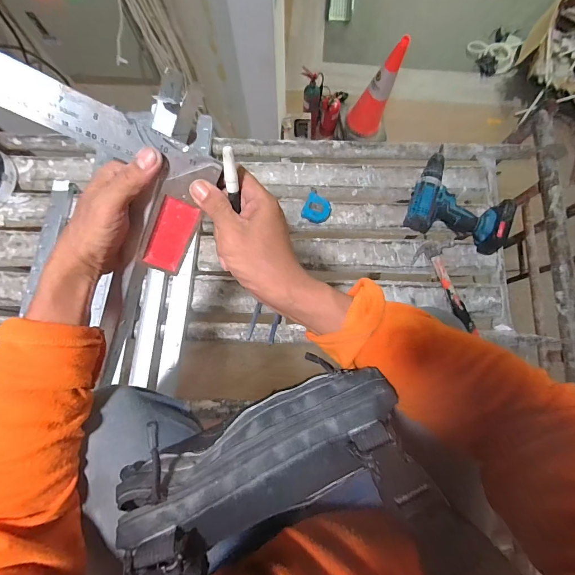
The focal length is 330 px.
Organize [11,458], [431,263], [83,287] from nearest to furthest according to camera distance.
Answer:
1. [11,458]
2. [83,287]
3. [431,263]

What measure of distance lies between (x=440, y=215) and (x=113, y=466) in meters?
0.73

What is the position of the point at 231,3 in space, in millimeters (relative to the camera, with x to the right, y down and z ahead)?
(-227, -1154, 1309)

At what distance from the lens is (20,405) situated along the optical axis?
0.855 feet

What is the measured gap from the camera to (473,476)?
28.5cm

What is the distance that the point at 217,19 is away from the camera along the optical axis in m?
1.38

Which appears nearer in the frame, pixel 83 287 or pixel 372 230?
pixel 83 287

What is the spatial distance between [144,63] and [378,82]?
146.6cm

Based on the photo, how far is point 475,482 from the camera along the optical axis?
0.934ft

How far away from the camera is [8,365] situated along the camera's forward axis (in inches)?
10.36

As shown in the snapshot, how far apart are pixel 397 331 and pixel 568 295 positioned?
68.8cm

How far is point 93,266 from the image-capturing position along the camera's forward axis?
300 mm

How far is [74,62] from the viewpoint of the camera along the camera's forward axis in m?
1.75

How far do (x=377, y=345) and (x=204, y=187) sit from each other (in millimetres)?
206

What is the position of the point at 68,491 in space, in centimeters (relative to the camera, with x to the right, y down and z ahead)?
(-18.4, 17.0, 28.3)

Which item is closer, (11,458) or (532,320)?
(11,458)

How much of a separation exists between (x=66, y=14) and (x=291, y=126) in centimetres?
128.5

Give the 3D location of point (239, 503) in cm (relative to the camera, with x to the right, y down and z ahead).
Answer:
(-3.5, 15.8, 24.8)

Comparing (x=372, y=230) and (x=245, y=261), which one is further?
(x=372, y=230)

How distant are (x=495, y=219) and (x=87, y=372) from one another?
76.1 cm

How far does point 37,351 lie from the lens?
0.27 meters

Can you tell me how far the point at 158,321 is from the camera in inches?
28.32

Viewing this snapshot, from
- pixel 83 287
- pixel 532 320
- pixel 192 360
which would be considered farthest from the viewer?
pixel 192 360
